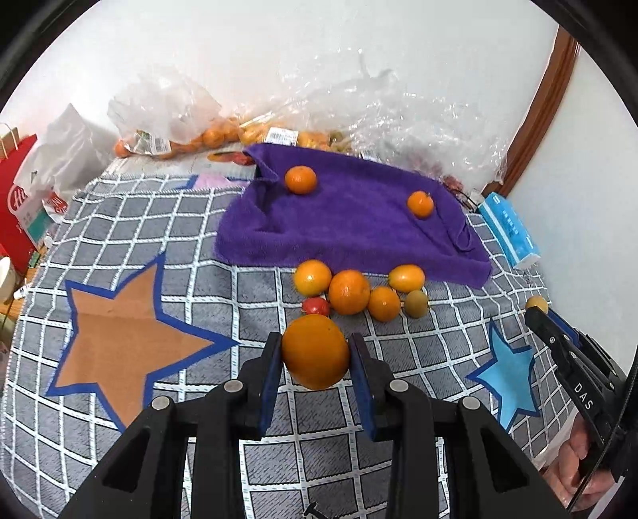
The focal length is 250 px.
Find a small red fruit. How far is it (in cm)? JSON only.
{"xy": [315, 307], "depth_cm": 20.5}
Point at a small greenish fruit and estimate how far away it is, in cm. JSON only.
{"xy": [417, 303], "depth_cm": 23.4}
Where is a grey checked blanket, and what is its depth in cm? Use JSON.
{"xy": [168, 224], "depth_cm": 24.1}
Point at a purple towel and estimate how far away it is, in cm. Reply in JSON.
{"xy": [351, 216], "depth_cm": 31.4}
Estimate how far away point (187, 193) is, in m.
0.275
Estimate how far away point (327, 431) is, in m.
0.154
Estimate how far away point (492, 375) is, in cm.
21.2
